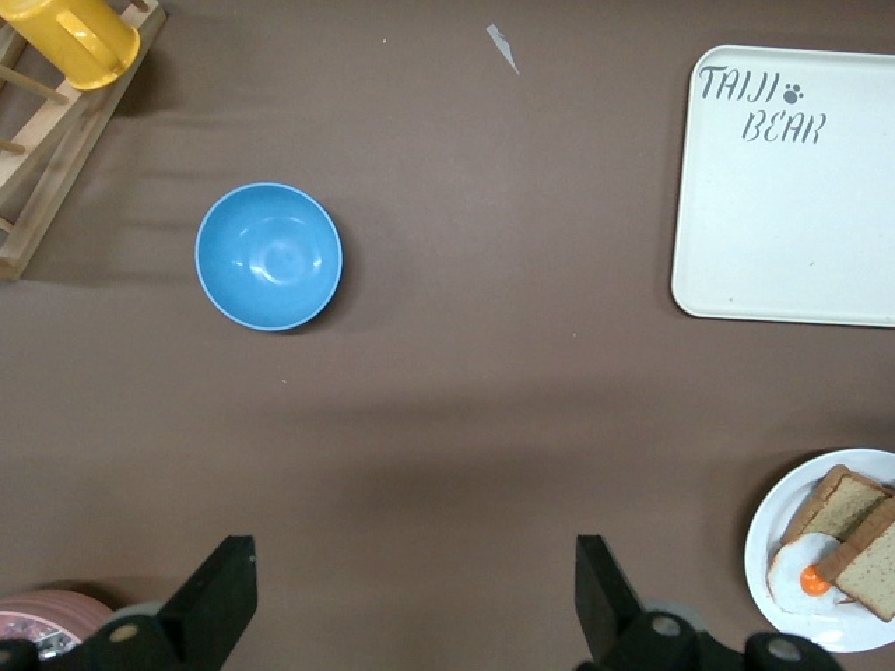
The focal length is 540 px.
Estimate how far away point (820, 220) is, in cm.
54.8
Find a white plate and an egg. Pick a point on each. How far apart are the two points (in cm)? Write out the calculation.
White plate: pixel (788, 206), depth ≈ 54.7 cm
Egg: pixel (800, 590), depth ≈ 55.7 cm
Difference across the image ≈ 39.7 cm
Depth difference = 55.7 - 54.7 = 1.0 cm
Total distance = √(difference across the image² + depth difference²) = √(39.7² + 1.0²) = 39.7 cm
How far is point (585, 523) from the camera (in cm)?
57.4
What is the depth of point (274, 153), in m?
0.536
